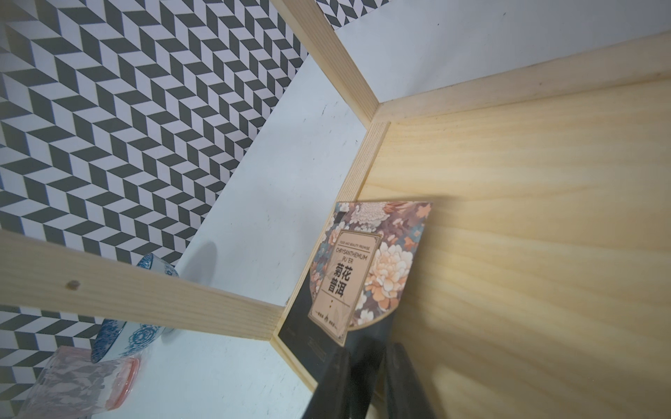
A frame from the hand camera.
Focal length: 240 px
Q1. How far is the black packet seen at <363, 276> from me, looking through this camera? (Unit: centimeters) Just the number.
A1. 11.3

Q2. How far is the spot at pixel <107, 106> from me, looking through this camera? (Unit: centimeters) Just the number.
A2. 33.9

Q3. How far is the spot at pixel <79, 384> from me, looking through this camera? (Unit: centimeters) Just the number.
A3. 27.1

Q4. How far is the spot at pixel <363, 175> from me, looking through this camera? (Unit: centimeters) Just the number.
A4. 17.2

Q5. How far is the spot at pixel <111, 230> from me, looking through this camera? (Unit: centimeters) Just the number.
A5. 37.7

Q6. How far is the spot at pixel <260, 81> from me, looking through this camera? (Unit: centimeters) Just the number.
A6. 45.9

